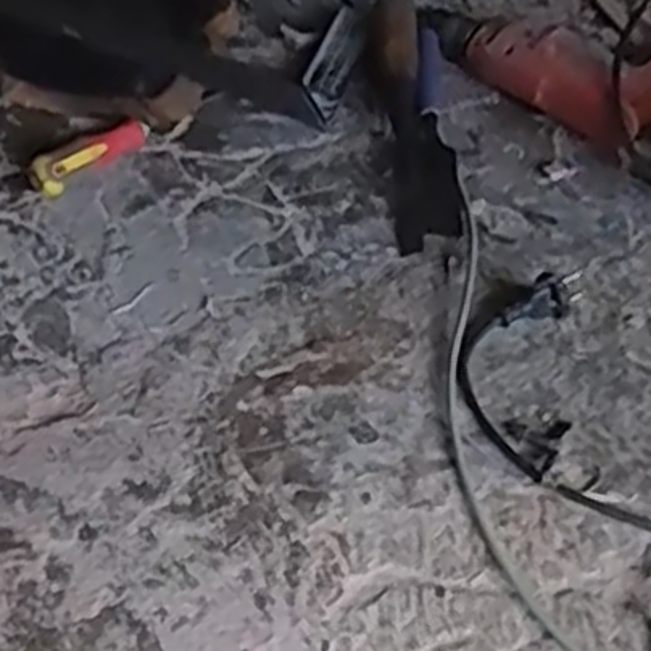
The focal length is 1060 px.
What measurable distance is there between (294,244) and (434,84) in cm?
23.3

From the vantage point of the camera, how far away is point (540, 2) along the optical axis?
1.11m

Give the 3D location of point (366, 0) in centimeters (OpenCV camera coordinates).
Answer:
(3.9, -31.5, 106.4)

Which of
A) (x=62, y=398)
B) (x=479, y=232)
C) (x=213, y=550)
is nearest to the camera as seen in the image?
(x=213, y=550)

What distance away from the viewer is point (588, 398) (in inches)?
29.59

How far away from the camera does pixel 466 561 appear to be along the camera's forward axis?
25.48 inches

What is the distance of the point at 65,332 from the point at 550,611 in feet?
1.23

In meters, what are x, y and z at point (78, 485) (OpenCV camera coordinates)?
(-0.154, 0.100, 0.644)

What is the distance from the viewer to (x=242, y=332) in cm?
75.1

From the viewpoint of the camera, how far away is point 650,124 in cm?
94.8

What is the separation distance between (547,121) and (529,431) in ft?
1.19

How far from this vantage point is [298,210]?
85.2 centimetres

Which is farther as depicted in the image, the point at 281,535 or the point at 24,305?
the point at 24,305

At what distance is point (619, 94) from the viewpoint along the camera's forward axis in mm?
922

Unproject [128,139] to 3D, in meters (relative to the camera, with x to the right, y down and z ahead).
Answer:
(-0.161, -0.151, 0.862)

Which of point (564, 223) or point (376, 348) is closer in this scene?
point (376, 348)

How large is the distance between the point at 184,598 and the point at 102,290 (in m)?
0.27

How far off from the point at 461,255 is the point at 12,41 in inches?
17.48

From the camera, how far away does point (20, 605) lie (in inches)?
22.93

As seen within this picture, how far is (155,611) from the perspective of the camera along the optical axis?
59.2cm

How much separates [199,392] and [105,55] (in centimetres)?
36.7

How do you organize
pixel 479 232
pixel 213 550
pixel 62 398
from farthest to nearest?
pixel 479 232, pixel 62 398, pixel 213 550

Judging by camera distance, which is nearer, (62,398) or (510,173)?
(62,398)
